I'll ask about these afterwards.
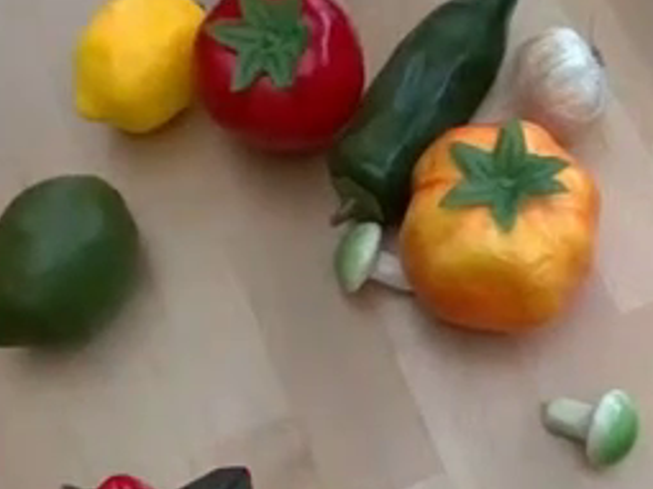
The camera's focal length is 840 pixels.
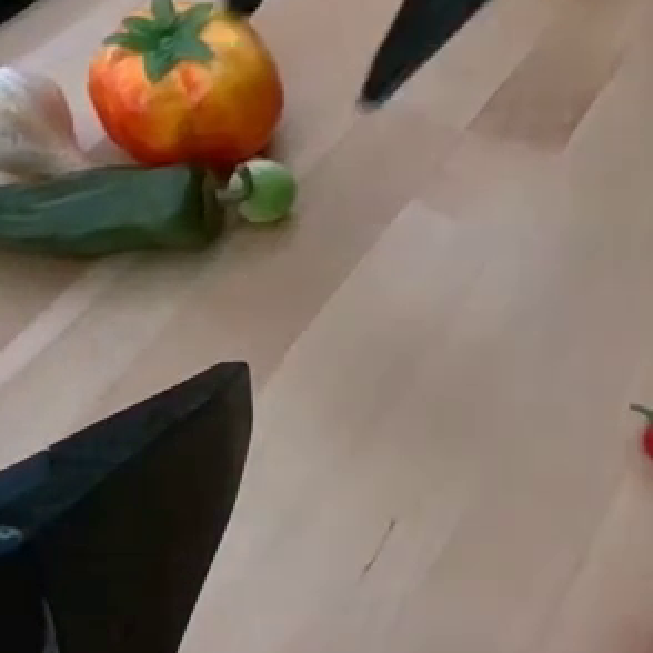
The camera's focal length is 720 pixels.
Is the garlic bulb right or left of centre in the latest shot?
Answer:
left
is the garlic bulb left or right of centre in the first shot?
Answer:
right
